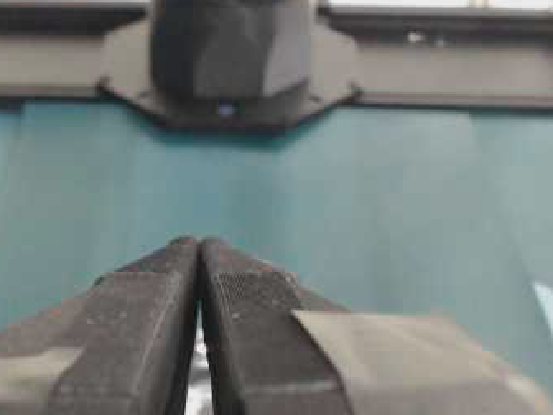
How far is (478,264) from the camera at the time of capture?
58.4cm

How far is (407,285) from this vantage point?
0.56m

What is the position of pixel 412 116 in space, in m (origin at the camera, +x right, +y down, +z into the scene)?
(0.096, -0.065, 0.748)

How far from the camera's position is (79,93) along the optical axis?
29.05 inches

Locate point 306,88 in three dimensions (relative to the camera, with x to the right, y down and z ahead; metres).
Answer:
(0.021, -0.083, 0.733)

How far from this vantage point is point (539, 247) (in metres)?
0.62

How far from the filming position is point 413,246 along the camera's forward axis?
1.964 ft

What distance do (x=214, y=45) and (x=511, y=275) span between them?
0.813 feet

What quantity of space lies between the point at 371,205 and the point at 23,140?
0.761 feet

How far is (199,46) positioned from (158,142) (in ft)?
0.23

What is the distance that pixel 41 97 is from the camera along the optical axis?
738 millimetres

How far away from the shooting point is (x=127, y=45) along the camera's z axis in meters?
0.79

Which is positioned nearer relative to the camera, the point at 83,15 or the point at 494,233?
the point at 494,233

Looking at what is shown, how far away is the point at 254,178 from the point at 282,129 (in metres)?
0.06

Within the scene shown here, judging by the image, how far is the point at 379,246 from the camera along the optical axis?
1.958 ft

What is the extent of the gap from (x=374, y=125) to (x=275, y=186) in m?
0.12

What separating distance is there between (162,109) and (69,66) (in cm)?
12.0

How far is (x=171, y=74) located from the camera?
0.71m

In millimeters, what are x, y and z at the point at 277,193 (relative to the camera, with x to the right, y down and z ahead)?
(0, -9, 643)
